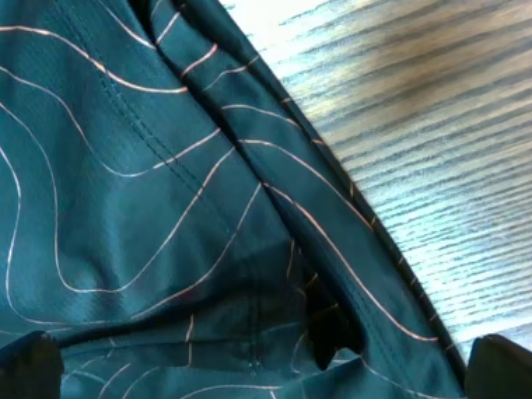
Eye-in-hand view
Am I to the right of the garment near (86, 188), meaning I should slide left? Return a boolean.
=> True
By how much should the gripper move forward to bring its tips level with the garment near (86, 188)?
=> About 6 centimeters.
